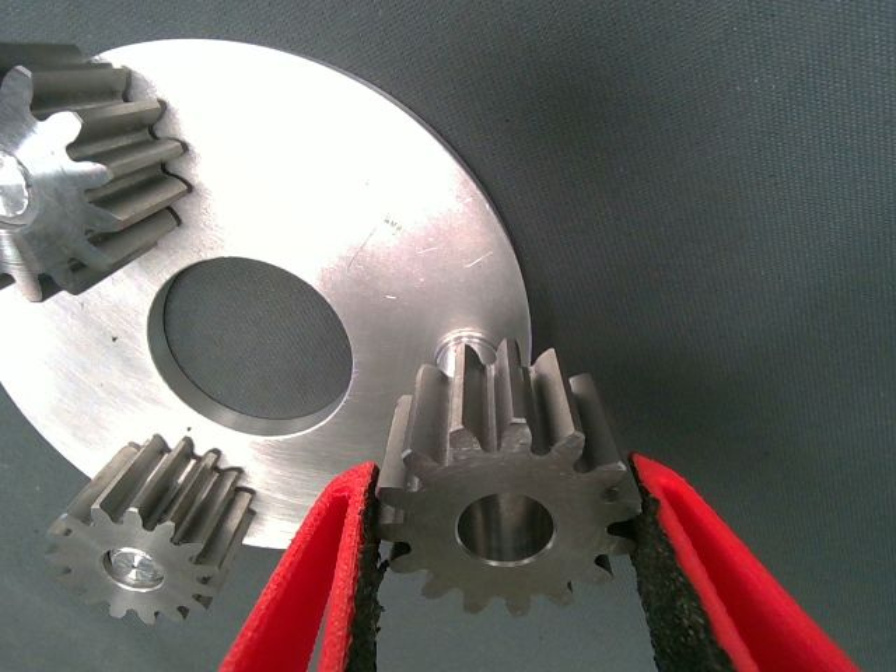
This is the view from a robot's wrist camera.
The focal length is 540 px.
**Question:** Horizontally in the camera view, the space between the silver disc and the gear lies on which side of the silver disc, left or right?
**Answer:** right

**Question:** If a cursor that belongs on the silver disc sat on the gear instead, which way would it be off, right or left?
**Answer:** right

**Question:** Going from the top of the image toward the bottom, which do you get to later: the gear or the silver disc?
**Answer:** the gear

